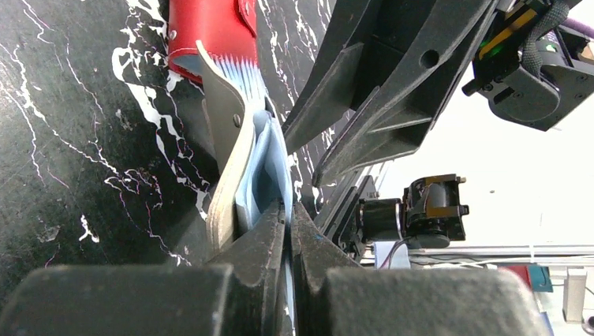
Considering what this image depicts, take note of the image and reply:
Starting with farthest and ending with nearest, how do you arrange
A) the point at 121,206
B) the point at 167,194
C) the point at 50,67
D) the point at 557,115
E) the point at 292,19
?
the point at 292,19 → the point at 557,115 → the point at 167,194 → the point at 121,206 → the point at 50,67

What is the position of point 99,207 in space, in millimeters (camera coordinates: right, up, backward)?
(-104, -21, -176)

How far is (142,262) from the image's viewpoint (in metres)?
0.194

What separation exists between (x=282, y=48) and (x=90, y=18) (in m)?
0.225

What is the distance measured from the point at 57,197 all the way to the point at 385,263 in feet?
1.673

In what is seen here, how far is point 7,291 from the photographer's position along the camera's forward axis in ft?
0.452

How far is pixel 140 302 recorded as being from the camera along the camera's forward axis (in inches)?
1.24

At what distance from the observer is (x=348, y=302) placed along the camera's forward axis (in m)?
0.032

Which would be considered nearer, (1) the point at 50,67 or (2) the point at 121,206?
(1) the point at 50,67

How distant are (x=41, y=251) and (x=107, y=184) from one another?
4.4 centimetres

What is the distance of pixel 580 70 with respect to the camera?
23.9cm

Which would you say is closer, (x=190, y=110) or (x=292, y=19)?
(x=190, y=110)

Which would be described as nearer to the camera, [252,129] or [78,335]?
[78,335]

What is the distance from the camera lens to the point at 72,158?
16.7 centimetres

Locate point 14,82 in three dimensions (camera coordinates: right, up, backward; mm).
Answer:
(-126, 38, -149)

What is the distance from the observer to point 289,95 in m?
0.379

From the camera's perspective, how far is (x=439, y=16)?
0.158 m

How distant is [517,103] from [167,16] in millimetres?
261

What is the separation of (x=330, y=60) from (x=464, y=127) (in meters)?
0.573

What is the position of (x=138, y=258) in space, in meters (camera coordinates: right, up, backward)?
(-0.090, -0.051, -0.192)

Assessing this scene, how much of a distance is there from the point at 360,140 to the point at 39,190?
0.155 metres

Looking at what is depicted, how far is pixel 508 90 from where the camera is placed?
248 millimetres

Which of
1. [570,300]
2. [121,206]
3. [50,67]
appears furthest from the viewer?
[570,300]
